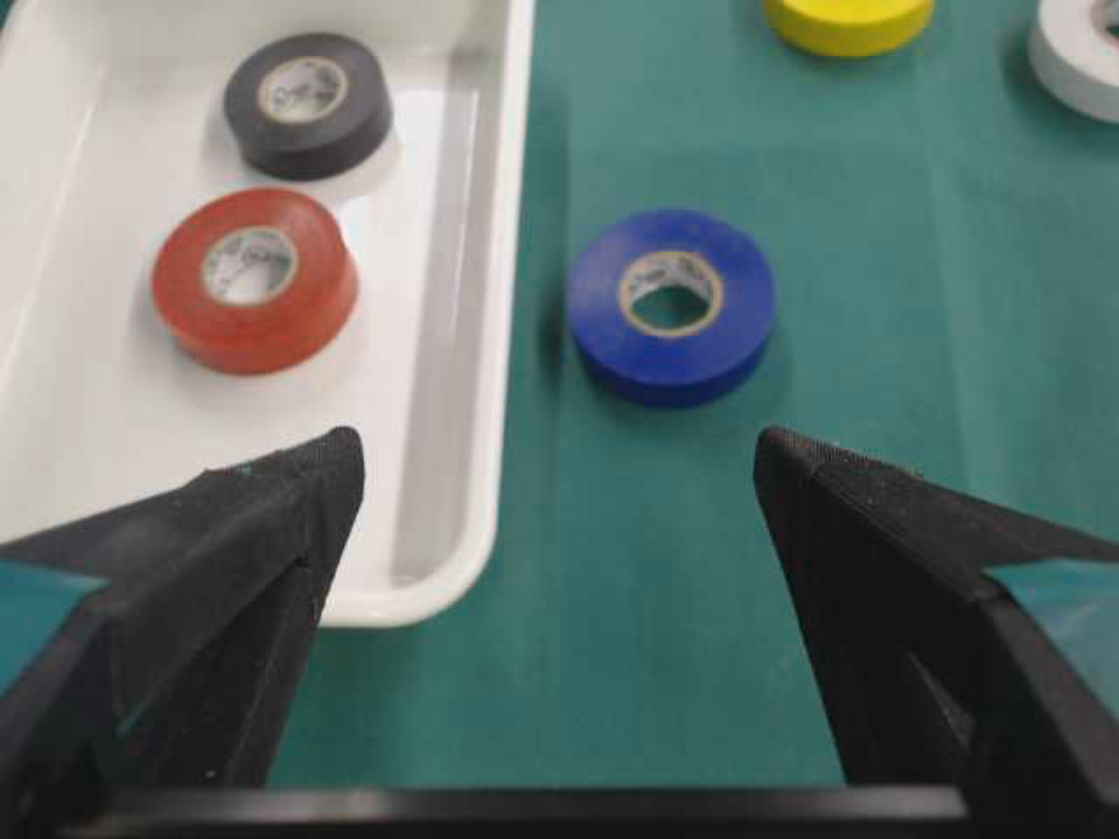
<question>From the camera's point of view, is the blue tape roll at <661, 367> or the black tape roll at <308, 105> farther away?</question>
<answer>black tape roll</answer>
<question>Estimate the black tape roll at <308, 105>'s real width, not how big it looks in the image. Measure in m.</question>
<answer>0.064</answer>
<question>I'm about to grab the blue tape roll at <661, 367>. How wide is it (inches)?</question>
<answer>2.9</answer>
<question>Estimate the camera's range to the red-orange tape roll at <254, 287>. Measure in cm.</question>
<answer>43.4</answer>
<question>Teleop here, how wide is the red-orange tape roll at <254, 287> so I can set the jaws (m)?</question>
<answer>0.071</answer>
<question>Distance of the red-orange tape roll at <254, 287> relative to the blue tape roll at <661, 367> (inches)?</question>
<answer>6.5</answer>
